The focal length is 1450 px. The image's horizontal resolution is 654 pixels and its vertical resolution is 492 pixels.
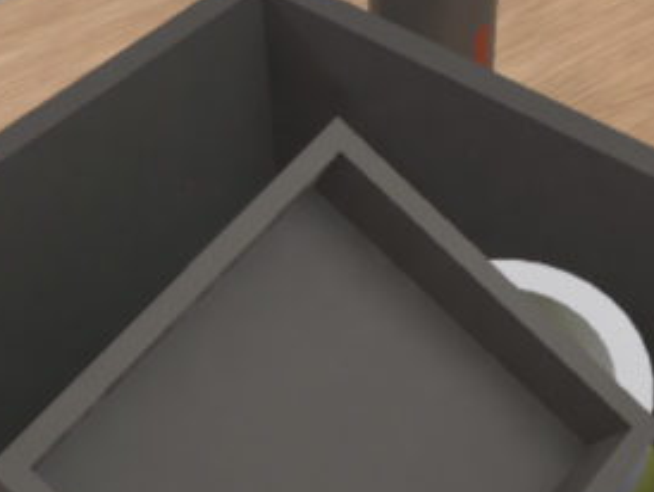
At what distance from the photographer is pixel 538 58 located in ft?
2.566

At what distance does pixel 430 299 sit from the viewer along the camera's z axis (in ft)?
1.387

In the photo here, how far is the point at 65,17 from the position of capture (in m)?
0.825

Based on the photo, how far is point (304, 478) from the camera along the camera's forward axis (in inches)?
15.48

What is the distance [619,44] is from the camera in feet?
2.587
